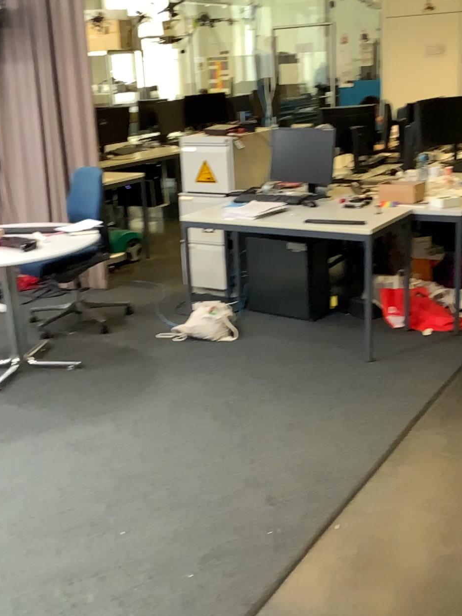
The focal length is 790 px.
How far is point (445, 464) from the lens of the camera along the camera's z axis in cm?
313

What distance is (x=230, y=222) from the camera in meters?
4.46

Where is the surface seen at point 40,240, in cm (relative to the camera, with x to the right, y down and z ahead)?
(-102, -36, 423)

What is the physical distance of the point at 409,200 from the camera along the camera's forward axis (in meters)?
4.67

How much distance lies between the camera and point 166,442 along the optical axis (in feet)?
11.4

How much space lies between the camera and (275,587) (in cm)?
246

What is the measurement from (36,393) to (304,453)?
58.4 inches

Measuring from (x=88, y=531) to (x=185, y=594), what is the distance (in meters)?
0.52

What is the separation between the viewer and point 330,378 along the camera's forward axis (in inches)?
159

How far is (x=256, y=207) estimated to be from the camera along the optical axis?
4.69 meters

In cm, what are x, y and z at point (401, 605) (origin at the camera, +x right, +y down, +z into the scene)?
(50, 88, 235)

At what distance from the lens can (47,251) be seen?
3.99 metres

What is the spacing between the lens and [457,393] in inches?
148

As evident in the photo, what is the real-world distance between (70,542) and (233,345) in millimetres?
1985

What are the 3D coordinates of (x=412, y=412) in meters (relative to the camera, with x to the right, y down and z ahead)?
(0.82, 0.47, 3.60)
